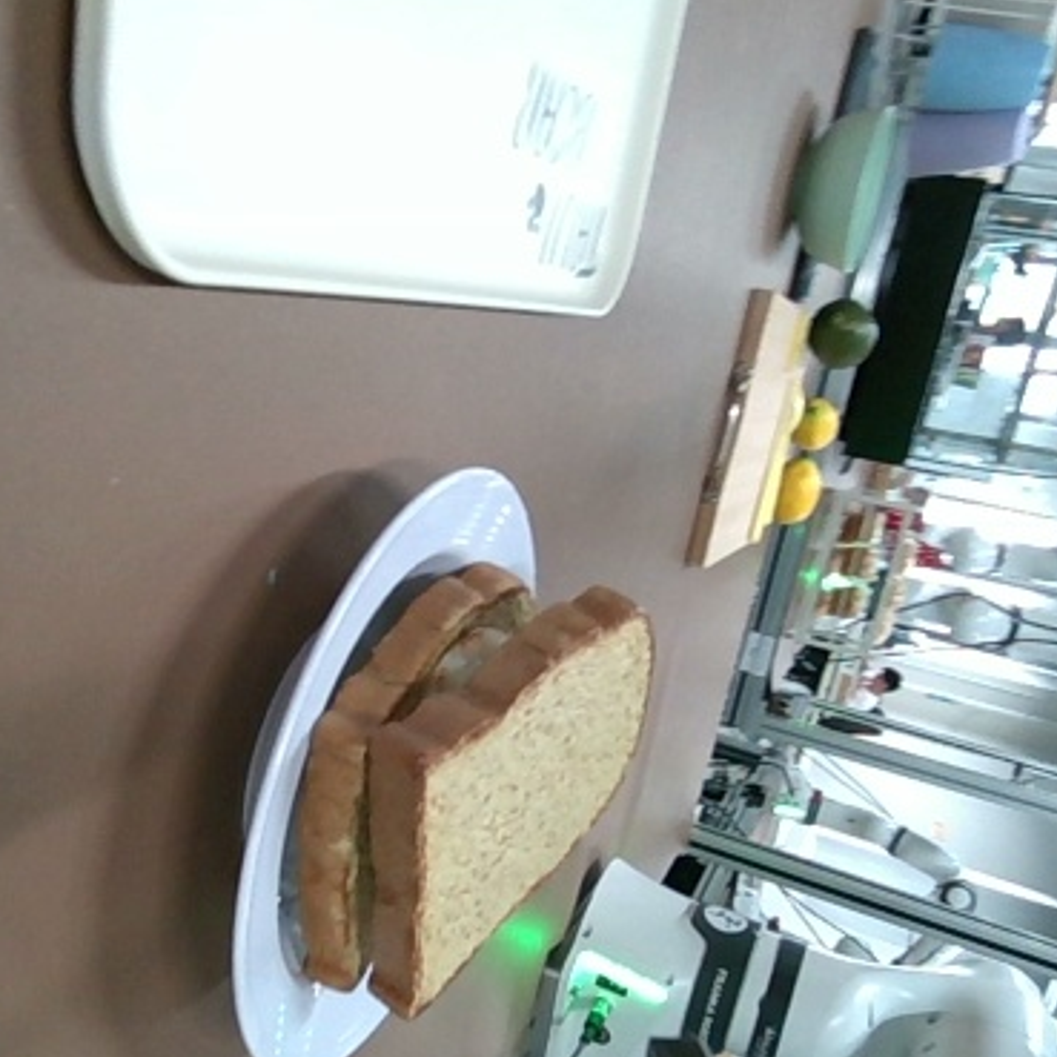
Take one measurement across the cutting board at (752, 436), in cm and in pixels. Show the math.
True size ~ 23.4 cm
Edges: (723, 557), (786, 298)
Size in pixels = sqrt((786 - 723)**2 + (557 - 298)**2) = 267 px
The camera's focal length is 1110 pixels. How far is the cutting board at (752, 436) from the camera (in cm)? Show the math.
Depth = focal length * true size / size in pixels = 1110 * 23.4 / 267 = 97.3 cm
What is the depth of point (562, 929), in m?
0.933
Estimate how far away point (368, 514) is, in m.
0.381
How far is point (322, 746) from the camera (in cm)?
31.6
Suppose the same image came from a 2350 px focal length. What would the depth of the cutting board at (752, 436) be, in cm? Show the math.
Depth = focal length * true size / size in pixels = 2350 * 23.4 / 267 = 206.0 cm
